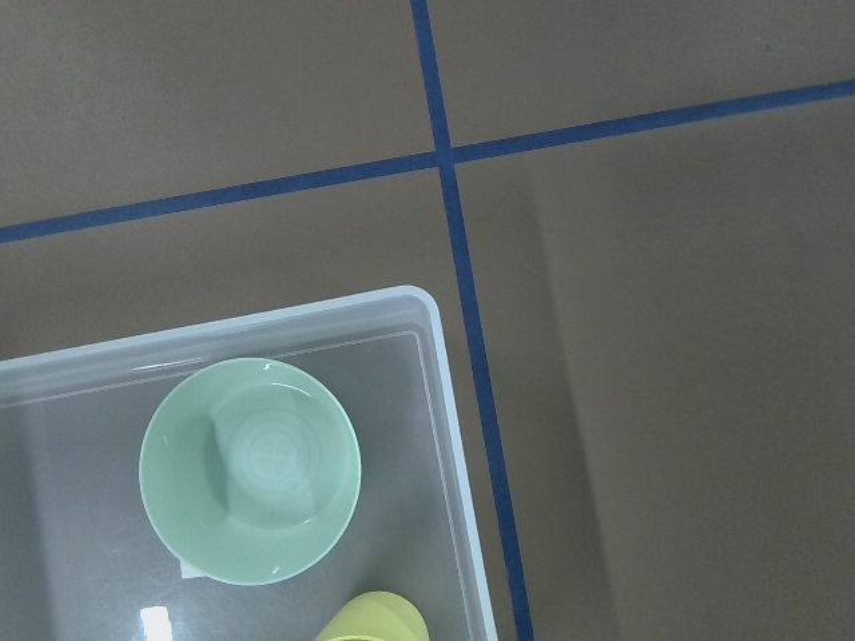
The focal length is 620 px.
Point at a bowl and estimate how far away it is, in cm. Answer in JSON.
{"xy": [250, 469], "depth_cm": 36.9}
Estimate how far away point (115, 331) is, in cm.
37.8
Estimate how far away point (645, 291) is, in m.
0.37
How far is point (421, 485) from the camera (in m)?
0.37
